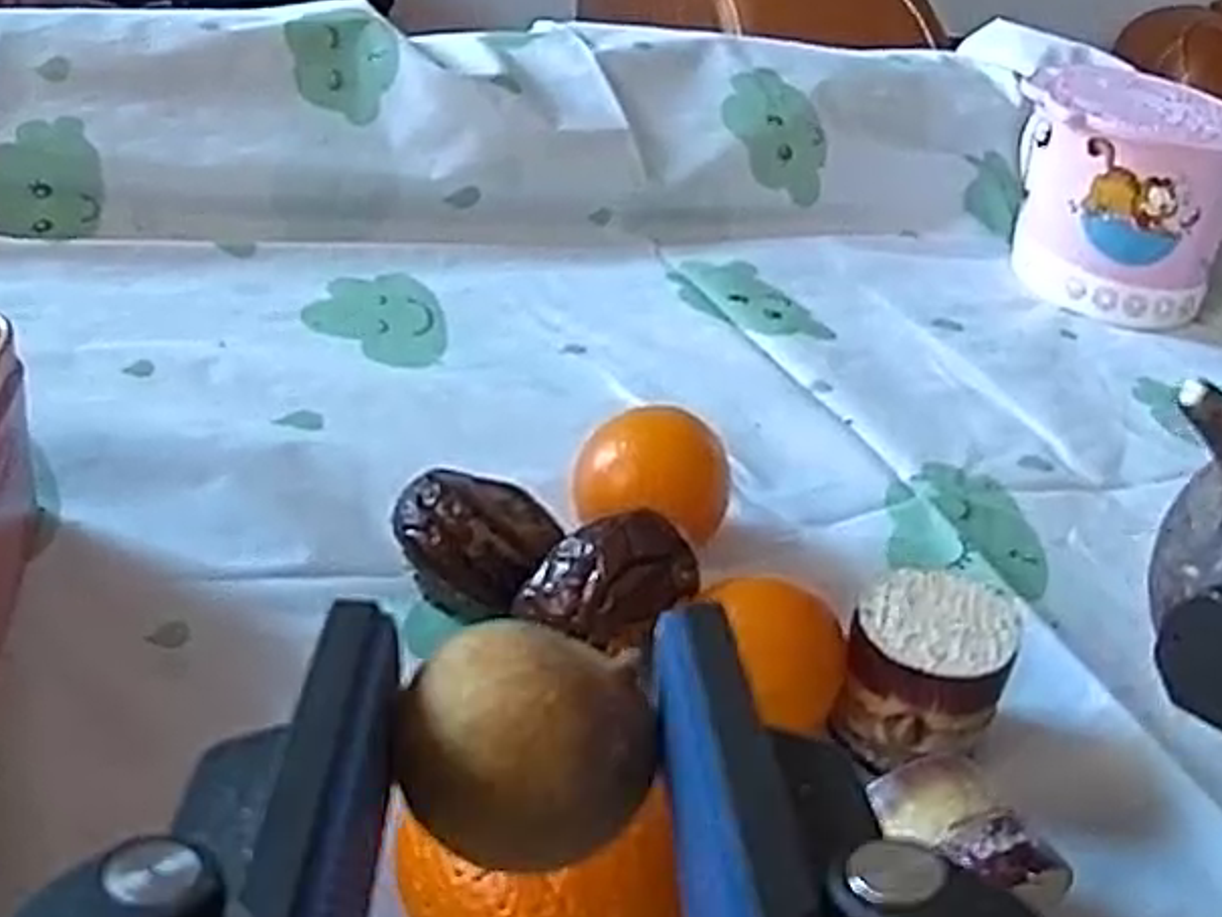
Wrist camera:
Question: To correct an aim that landed on the pink cartoon cup when the small brown round fruit at pixel column 520, row 736 was the target, which way in the image should it move, right or left?
Answer: Left

Question: If the pink cartoon cup is struck on the side facing away from the small brown round fruit at pixel column 520, row 736, which way does it get knocked from the camera's view, right or left?
Answer: Left

Question: If the pink cartoon cup and the small brown round fruit at pixel column 520, row 736 swapped places, would the pink cartoon cup look smaller to the camera afterward?
Answer: No

